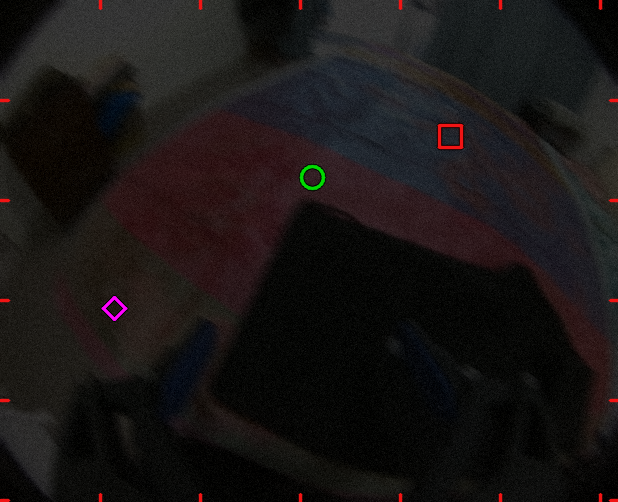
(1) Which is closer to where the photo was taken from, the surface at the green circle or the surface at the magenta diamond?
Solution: The surface at the magenta diamond.
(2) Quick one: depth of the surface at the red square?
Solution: Roughly 16.5 inches.
